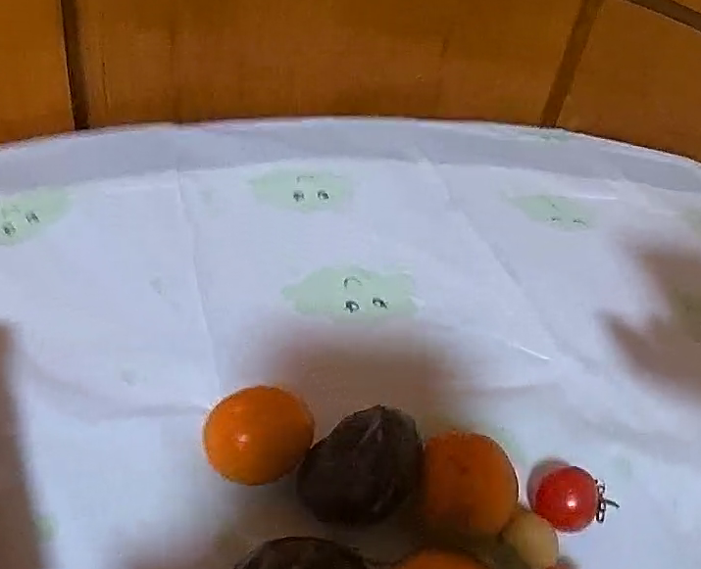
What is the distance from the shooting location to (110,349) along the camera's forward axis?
24.3cm

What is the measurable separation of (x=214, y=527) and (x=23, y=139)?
333 mm

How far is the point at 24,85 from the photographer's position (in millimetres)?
361

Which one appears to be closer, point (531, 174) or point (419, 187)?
point (419, 187)

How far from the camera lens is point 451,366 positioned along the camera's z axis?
0.275 metres

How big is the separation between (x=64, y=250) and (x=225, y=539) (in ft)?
0.592

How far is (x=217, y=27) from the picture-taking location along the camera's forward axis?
1.286ft

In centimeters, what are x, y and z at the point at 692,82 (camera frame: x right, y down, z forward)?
(35.4, -23.8, 54.0)

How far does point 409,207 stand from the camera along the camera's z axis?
372mm

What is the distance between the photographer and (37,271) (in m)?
0.274

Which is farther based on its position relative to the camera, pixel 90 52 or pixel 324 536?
pixel 90 52

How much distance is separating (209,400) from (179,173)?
0.177 metres

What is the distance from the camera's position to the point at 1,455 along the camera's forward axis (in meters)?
0.193

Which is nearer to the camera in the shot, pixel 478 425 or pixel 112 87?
pixel 478 425

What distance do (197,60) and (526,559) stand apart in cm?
37.4

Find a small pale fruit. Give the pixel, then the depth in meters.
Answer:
(530, 539), 0.191 meters

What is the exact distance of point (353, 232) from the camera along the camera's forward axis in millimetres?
339

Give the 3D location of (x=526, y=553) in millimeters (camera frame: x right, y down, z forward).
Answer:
(64, 89, 188)
